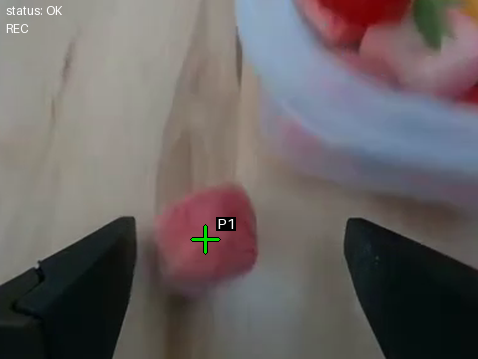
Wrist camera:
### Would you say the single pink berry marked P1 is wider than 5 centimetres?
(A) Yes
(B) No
(B) No

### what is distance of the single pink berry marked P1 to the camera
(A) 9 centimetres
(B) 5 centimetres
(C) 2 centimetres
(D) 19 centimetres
(A) 9 centimetres

